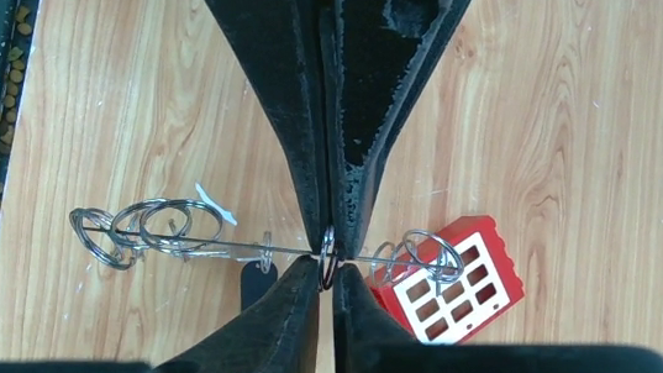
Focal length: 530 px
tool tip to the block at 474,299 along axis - 9.4 cm
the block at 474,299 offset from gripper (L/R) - Right by 9.0 cm
